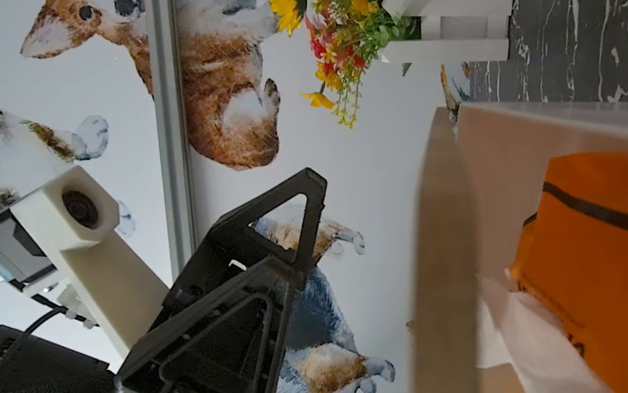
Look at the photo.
What's the range from the camera to the spot at (238, 321) (m)?
Answer: 0.243 m
Please compute the straight-line distance between the spot at (518, 39) and the spot at (42, 275). Measure in m.
Answer: 0.388 m
How much distance separates the camera from the spot at (195, 39) (m)?
Answer: 0.779 m
Please tell me the depth of the spot at (178, 74) as seen from the camera. Measure in m.
Answer: 0.773 m
Please tell me the depth of the spot at (42, 275) as seen from the camera. Measure in m.
Answer: 0.295 m
Report the depth value at the spot at (130, 319). Measure in m.
Answer: 0.294 m
How far from the camera would you say the spot at (518, 39) is (m)?
Answer: 0.427 m
